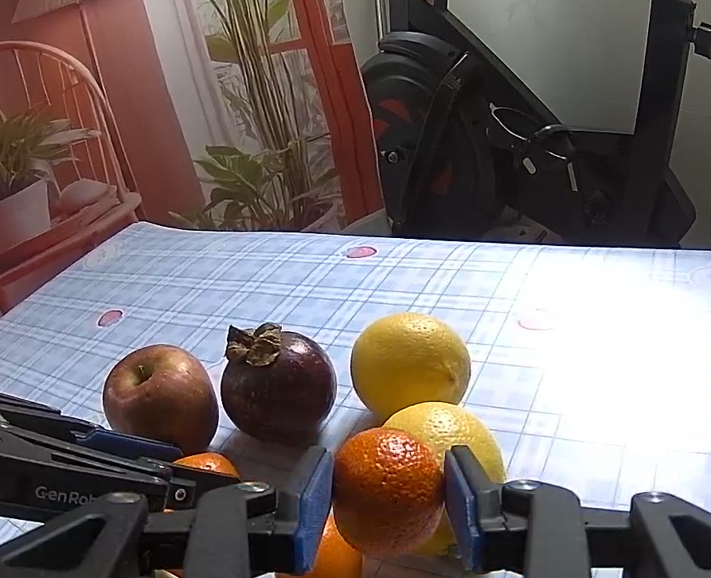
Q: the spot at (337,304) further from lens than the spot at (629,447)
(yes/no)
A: Yes
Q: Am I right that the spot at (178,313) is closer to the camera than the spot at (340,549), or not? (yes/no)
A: No
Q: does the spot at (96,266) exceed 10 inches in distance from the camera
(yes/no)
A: Yes
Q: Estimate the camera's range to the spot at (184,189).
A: 41.7 inches
